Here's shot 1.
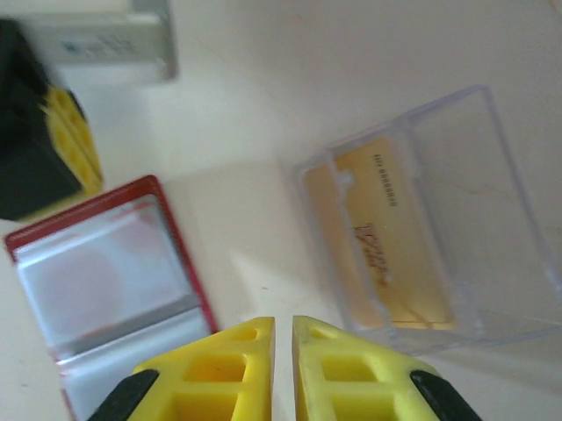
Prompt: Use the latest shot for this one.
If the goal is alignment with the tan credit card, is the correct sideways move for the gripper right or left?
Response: right

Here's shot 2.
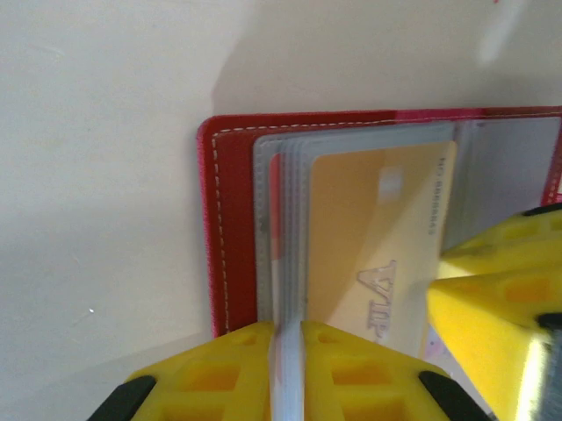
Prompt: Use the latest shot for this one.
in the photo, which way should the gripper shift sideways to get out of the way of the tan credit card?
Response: left

